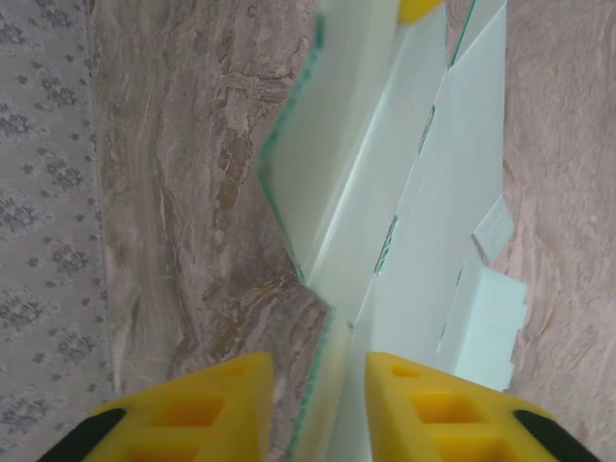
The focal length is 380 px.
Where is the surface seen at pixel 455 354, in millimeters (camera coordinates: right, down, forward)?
(101, 87, 266)

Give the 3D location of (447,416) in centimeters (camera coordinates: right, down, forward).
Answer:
(2.6, 3.5, 7.1)

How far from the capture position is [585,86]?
313 mm

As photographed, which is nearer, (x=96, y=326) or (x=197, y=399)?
(x=197, y=399)

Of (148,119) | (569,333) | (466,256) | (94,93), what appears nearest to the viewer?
(466,256)

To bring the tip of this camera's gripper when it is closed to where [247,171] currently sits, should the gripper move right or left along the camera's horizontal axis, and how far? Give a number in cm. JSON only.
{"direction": "left", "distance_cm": 7.6}

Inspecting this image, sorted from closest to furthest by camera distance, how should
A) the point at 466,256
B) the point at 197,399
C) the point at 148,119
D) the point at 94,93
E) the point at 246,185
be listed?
the point at 197,399 → the point at 466,256 → the point at 246,185 → the point at 148,119 → the point at 94,93

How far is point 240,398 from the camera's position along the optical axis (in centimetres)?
6.7

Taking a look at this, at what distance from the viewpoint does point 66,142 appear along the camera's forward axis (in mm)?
517

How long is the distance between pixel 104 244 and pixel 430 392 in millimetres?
552

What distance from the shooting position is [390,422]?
64 mm

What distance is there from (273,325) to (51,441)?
31.2 cm

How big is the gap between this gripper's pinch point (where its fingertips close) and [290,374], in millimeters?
342

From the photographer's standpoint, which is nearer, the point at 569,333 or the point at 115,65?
the point at 569,333

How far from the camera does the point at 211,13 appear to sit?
462 mm

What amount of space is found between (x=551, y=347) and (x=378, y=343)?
0.272 m

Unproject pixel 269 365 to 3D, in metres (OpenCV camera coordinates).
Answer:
(-0.010, 0.031, 0.087)

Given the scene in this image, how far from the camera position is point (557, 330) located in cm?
31.7

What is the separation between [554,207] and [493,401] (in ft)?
1.027

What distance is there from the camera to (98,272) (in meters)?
0.529

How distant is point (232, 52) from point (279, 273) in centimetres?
26.9

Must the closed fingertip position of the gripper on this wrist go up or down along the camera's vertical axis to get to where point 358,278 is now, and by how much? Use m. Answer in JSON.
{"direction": "up", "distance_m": 0.022}

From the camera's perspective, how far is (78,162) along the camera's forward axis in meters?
0.530

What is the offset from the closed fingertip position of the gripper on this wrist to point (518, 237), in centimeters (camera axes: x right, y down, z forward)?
(17.9, -3.0, 23.7)

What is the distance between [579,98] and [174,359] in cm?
50.8

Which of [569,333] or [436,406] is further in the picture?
[569,333]

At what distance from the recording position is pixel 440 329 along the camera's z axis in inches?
8.86
